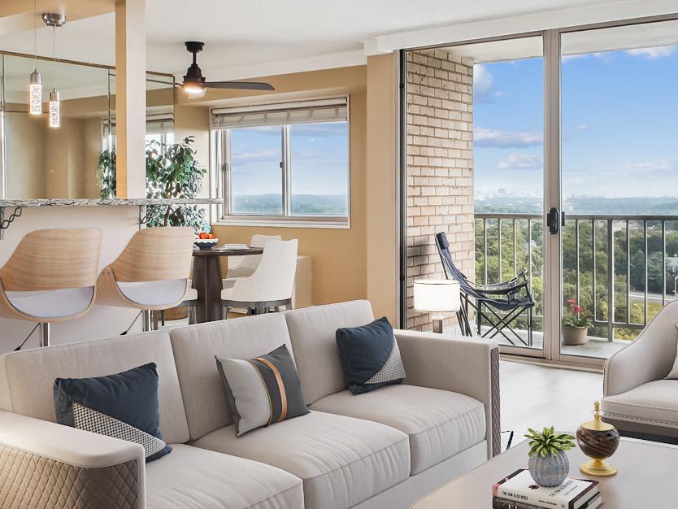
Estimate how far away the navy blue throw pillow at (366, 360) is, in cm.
362.1
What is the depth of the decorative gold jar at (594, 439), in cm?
266.6
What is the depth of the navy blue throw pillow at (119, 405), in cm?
258.6
